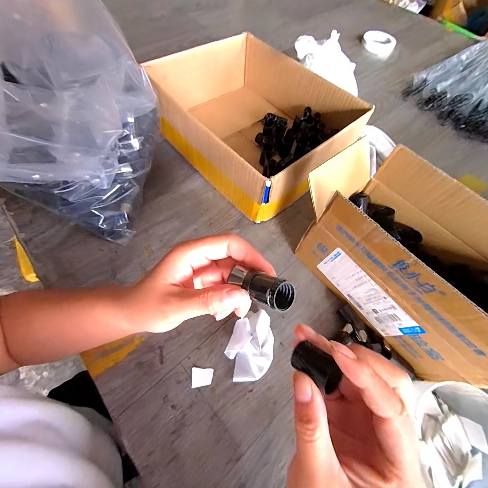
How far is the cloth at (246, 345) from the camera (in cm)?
30.5
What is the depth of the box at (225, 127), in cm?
44.8
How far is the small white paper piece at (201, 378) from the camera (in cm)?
29.5
